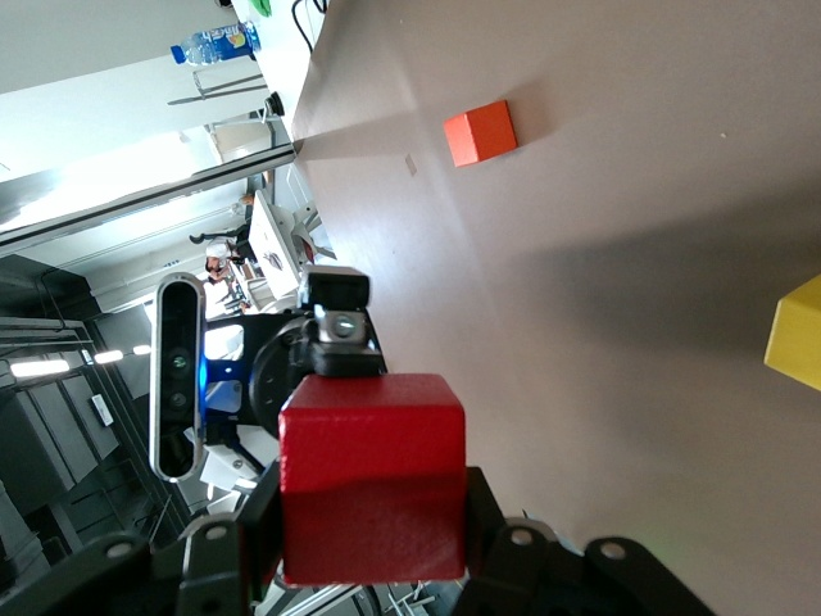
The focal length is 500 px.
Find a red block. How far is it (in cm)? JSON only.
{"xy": [372, 448], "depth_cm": 13.9}
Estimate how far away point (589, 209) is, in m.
0.45
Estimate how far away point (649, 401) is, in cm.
47.1
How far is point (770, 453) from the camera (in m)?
0.38
